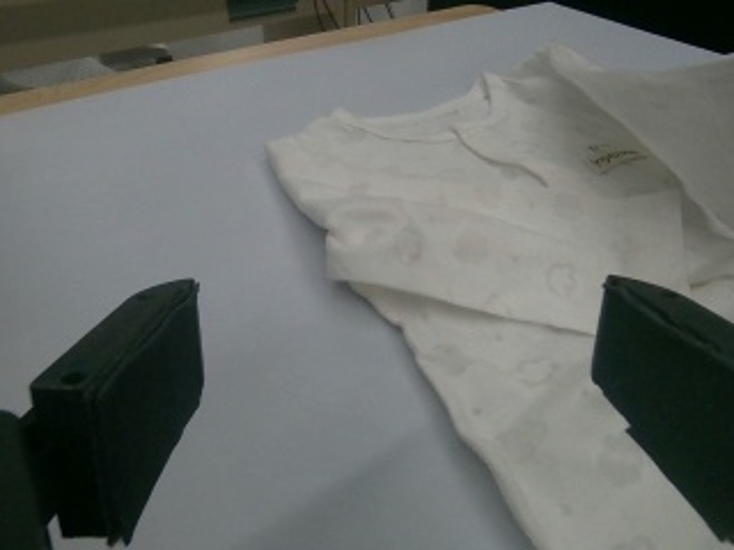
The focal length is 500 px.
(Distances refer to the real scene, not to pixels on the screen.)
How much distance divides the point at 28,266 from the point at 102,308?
0.047 meters

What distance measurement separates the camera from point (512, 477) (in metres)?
0.141

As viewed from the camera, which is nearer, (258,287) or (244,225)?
(258,287)

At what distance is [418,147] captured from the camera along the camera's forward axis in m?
0.286

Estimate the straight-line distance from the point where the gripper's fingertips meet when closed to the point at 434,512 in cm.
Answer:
6.6

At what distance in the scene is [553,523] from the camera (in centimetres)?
13.4

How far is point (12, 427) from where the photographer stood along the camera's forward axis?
6.2 centimetres

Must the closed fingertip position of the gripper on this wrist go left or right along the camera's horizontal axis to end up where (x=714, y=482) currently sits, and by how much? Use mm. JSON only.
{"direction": "right", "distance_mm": 37}

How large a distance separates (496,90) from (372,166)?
0.133 m

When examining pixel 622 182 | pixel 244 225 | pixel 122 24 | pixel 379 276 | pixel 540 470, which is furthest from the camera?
pixel 122 24

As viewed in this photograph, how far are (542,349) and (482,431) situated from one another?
44mm

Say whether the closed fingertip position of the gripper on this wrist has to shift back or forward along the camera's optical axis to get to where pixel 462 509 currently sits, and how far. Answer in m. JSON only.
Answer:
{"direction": "forward", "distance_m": 0.026}

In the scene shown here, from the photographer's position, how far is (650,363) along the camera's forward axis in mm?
71

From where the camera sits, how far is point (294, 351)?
0.584 feet

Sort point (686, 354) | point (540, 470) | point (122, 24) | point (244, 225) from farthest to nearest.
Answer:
point (122, 24) > point (244, 225) > point (540, 470) > point (686, 354)

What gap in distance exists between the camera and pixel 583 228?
0.232m

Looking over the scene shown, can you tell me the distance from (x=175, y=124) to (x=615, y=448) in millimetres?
290

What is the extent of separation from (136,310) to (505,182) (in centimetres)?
21.2

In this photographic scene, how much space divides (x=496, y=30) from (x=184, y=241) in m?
0.379

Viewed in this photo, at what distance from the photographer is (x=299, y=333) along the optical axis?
0.605 ft

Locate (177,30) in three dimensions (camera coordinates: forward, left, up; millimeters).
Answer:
(1284, 502, 647)

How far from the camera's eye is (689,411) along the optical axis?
0.065m

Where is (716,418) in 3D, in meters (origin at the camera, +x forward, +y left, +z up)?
(0.061, -0.042, -0.017)

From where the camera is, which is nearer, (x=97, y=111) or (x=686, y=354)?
(x=686, y=354)

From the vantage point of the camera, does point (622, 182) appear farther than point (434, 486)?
Yes

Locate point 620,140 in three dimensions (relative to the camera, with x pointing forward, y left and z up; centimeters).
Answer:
(30.1, -15.1, 8.0)

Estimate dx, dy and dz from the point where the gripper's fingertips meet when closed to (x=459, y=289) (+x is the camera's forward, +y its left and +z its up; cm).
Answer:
(8.0, -3.0, 0.1)
